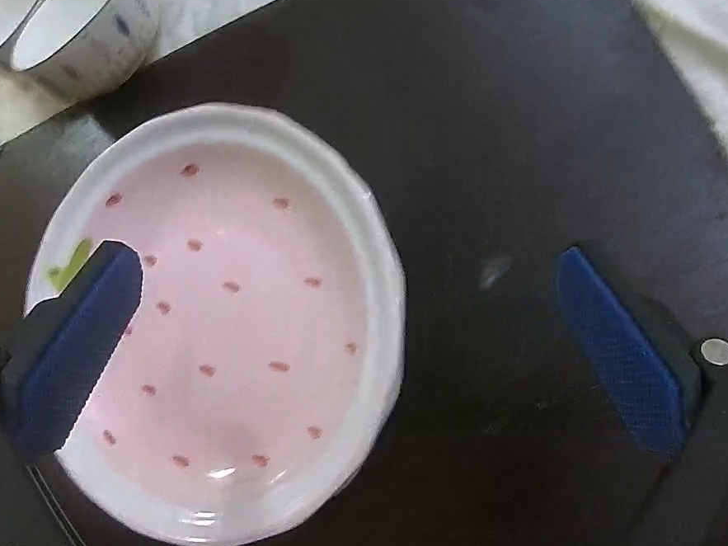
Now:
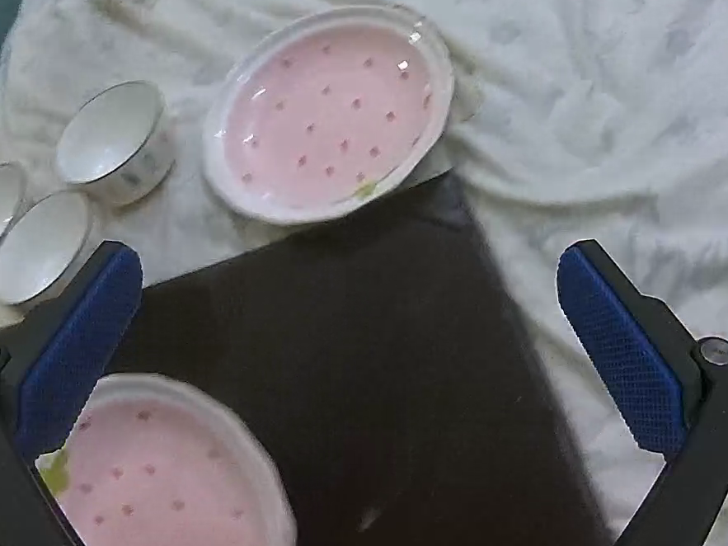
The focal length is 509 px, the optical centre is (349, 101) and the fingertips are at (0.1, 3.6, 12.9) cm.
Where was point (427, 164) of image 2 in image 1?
out of view
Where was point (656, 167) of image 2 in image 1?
out of view
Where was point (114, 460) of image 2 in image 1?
[149, 242]
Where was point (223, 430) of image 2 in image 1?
[302, 157]
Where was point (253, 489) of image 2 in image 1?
[343, 235]
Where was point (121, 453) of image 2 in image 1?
[159, 229]
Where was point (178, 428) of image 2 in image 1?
[236, 178]
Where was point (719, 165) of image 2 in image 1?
out of view
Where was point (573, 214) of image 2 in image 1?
out of view
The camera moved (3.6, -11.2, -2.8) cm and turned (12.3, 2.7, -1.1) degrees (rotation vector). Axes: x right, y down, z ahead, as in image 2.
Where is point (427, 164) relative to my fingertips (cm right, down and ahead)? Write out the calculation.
Match in image 1: out of view, so can't triangulate
Estimated depth ~ 33.6 cm
Right of the camera = (x - centre x) * depth / focal length = (427 - 349) * 33.6 / 509 = 5.1 cm
Down from the camera = (y - centre y) * depth / focal length = (164 - 101) * 33.6 / 509 = 4.2 cm
Offset = (right, down, depth) - fingertips = (5.1, 4.2, 33.6) - (0.1, 3.6, 12.9) = (5.0, 0.6, 20.7) cm
Would the fingertips close on that exact spot? no
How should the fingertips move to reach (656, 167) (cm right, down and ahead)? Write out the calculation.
Match in image 1: out of view, so can't triangulate
Estimated depth ~ 25.5 cm
Right of the camera ~ 17.8 cm
Down from the camera ~ 3.8 cm
Offset = (right, down, depth) - fingertips = (17.8, 3.8, 25.5) - (0.1, 3.6, 12.9) = (17.7, 0.2, 12.6) cm
Would the fingertips close on that exact spot? no
